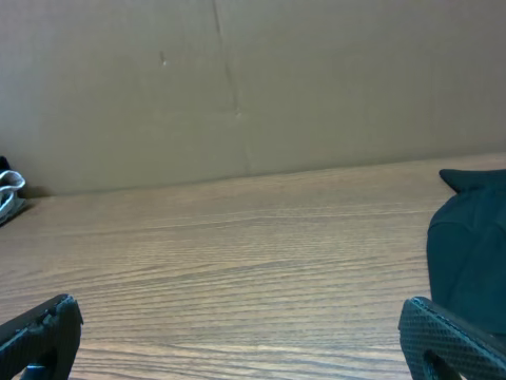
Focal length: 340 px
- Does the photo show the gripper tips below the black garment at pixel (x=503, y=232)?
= yes
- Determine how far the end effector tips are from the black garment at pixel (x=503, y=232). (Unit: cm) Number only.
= 37.1
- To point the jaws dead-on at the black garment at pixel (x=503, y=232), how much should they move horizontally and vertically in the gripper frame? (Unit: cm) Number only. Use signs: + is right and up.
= [27.0, -11.5]
